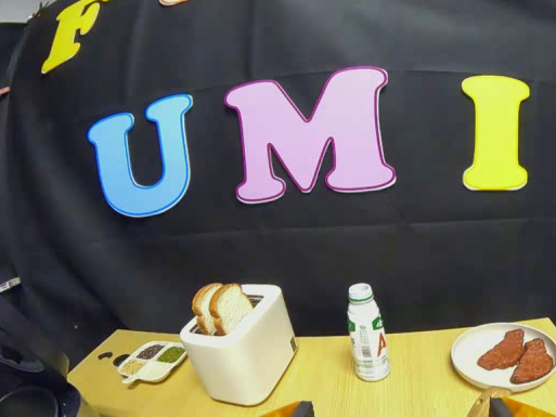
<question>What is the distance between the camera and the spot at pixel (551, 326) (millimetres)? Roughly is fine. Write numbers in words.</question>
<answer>four hundred ninety-five millimetres</answer>
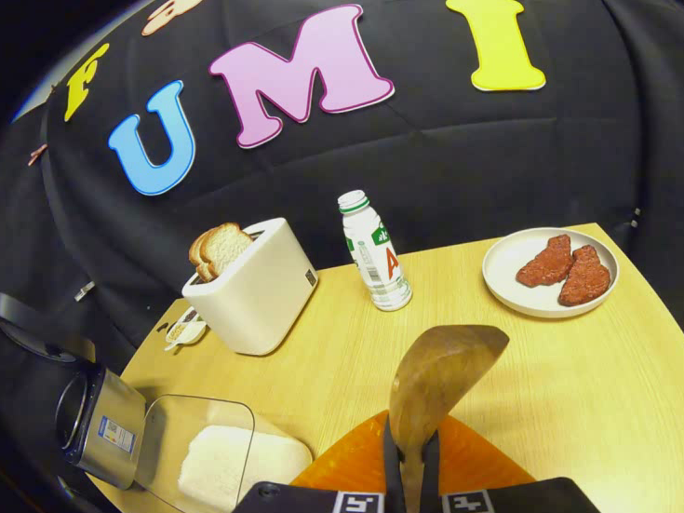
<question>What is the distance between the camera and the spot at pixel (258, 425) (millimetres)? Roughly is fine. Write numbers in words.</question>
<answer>two hundred nine millimetres</answer>
